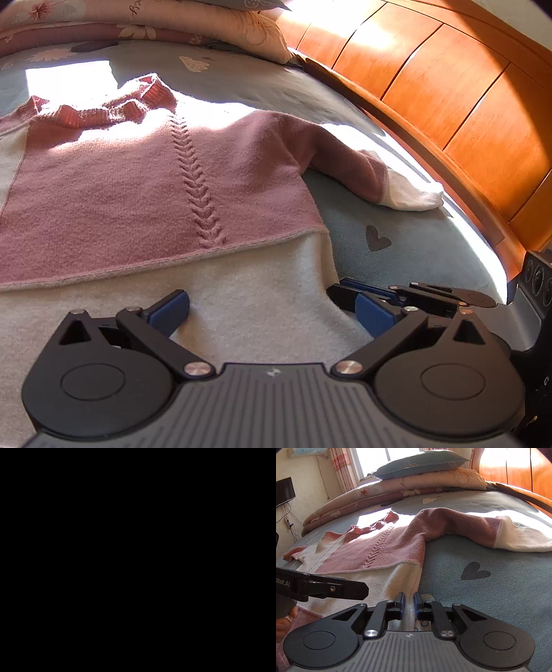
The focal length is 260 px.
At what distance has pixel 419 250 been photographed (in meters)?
0.29

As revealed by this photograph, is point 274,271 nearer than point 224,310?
No

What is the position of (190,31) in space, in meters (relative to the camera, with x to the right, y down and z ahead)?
(-0.271, -0.661, 0.620)

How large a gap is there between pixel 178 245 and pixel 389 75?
815 millimetres

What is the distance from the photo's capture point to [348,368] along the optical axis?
0.06 metres

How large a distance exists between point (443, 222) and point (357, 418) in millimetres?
452

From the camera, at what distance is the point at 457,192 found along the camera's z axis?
53.6 cm

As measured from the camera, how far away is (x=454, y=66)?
471 millimetres

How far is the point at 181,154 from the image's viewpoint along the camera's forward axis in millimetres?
226

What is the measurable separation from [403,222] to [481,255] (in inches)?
9.99

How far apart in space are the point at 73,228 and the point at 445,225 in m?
0.50

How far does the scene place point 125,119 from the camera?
0.24 meters

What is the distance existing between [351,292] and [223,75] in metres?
0.51

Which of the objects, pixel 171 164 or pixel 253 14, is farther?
pixel 253 14

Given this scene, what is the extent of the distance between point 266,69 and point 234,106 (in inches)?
16.16

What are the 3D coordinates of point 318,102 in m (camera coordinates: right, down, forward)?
(0.113, -0.320, 0.570)

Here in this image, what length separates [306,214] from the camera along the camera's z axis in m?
0.23

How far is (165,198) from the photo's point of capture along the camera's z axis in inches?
7.32

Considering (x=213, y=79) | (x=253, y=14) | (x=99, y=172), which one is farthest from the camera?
(x=253, y=14)

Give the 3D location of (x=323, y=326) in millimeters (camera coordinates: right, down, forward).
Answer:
(35, 66, 171)

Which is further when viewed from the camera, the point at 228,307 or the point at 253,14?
the point at 253,14

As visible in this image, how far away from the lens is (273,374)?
0.06 meters

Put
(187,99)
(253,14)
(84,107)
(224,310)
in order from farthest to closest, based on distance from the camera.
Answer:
(253,14) > (187,99) > (84,107) > (224,310)
